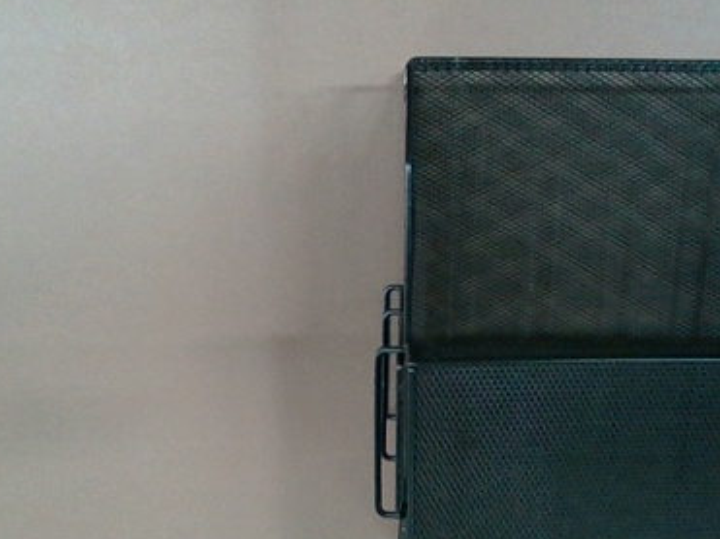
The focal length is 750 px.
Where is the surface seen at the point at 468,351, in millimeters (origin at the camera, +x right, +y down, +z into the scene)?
(50, 38, 345)

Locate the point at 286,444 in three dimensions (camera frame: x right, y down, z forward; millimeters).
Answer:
(-50, 120, 505)

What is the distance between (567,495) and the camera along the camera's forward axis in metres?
0.497

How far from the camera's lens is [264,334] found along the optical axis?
490 mm

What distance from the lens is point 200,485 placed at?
512mm

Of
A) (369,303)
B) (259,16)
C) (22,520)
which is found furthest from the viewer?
(22,520)

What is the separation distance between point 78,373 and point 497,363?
0.298m

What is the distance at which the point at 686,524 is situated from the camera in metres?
0.499

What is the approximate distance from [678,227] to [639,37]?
0.388 ft

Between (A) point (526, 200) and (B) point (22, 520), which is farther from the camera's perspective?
(B) point (22, 520)

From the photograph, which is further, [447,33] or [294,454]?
[294,454]

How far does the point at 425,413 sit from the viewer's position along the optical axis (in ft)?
1.161

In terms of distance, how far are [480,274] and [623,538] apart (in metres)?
0.211

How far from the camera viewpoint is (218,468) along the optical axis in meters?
0.509

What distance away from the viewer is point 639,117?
0.458 meters

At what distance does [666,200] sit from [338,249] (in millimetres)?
207

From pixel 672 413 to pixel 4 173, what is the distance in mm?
453

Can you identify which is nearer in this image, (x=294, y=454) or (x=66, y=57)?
(x=66, y=57)

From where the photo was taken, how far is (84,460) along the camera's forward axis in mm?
509

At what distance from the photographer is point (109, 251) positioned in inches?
18.90

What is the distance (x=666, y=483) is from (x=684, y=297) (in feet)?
0.417

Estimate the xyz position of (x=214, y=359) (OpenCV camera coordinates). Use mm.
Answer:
(-96, 60, 493)

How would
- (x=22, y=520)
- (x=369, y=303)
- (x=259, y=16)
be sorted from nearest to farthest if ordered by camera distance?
(x=259, y=16) < (x=369, y=303) < (x=22, y=520)
